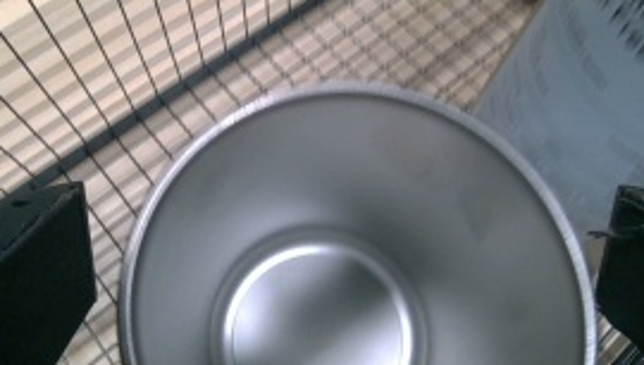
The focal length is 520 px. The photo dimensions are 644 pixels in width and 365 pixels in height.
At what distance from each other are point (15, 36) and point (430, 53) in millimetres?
198

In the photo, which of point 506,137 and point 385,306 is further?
point 506,137

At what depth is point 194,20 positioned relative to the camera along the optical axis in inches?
9.77

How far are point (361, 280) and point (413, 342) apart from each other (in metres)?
0.019

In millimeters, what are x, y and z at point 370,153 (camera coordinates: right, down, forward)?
(11, -7, 119)

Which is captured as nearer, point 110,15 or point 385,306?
point 385,306

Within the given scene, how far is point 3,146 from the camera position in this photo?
0.715 ft

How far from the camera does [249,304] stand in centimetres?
12.7

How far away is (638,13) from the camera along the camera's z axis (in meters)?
0.105

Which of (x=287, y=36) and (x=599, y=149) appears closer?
(x=599, y=149)

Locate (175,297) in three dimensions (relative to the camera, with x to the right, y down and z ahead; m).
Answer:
(-0.030, 0.024, 0.105)

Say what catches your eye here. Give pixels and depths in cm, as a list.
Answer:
- cup (354, 280): 13.1 cm

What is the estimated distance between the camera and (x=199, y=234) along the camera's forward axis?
0.363 feet

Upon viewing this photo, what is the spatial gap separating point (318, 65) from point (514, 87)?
109mm

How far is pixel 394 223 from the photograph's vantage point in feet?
0.412

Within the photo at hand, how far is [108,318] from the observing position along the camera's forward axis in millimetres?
195

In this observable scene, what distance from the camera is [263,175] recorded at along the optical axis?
118 millimetres

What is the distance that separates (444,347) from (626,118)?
66 millimetres
